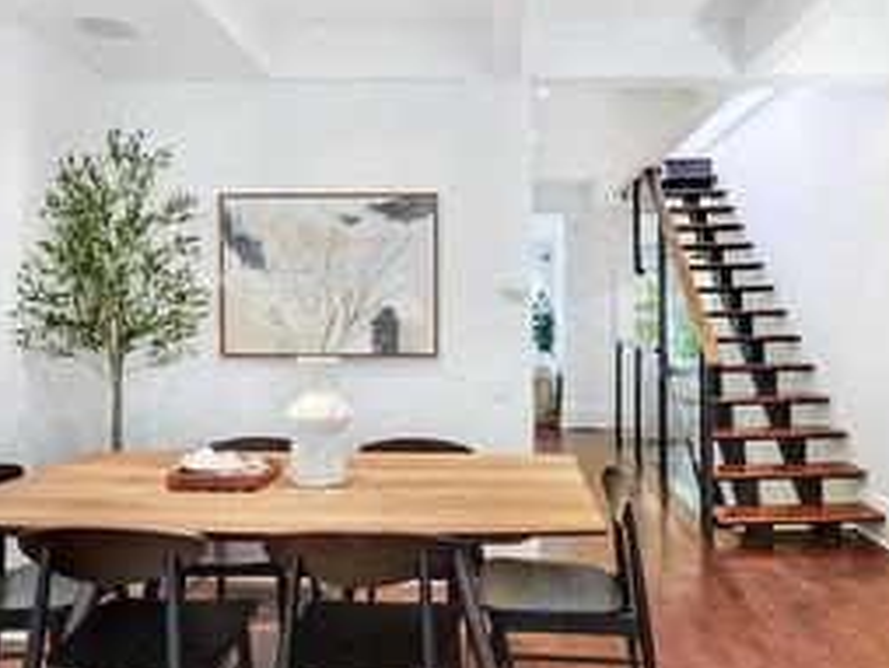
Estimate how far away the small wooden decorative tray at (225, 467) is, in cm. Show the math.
Edge pixels: (168, 472), (283, 472)
Actual span ≈ 35.6 cm
Span in the image = 283 - 168 = 115 px
Focal length ≈ 850 px
Distance = focal length × actual span / span in the image = 850 × 35.6 / 115 = 263.1 cm
